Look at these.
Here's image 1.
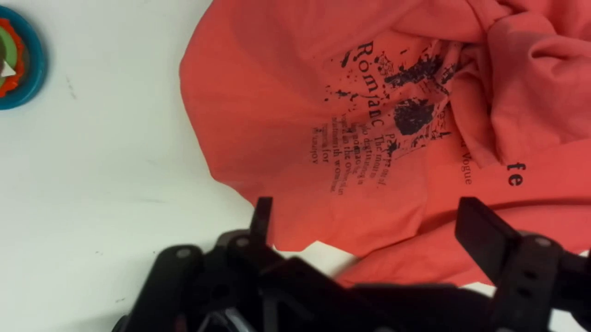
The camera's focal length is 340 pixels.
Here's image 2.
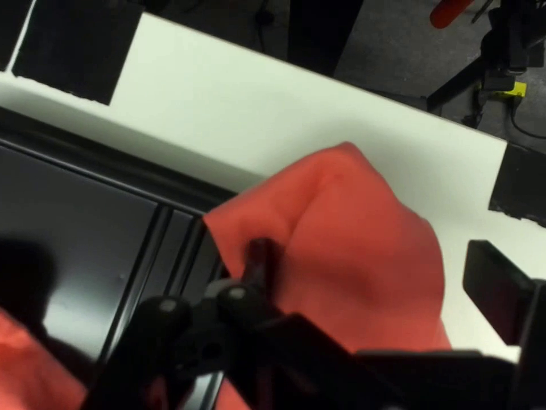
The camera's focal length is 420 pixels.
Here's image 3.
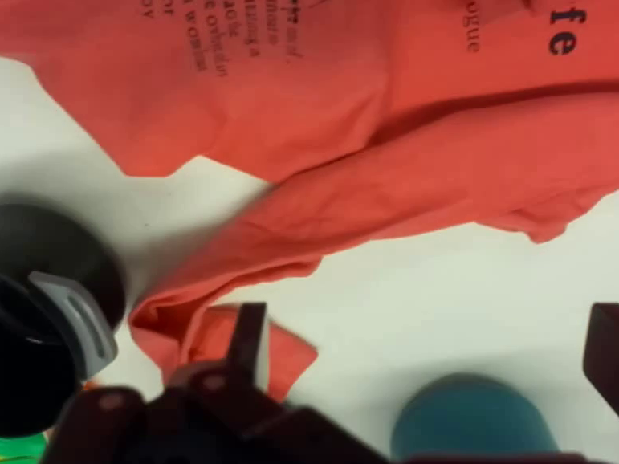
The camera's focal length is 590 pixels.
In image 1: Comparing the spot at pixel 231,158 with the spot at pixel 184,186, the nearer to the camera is the spot at pixel 231,158.
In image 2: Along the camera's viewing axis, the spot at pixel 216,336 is 4.5 in out.
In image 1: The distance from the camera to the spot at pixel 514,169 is 12.9 in.
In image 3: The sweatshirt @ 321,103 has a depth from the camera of 12.0 in.
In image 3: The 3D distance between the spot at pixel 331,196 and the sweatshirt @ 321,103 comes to 1.9 in.
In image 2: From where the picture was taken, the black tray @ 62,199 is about 8.0 in away.
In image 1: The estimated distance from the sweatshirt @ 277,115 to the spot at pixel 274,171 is 2.5 in.
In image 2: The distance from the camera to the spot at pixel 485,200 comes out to 7.7 in.
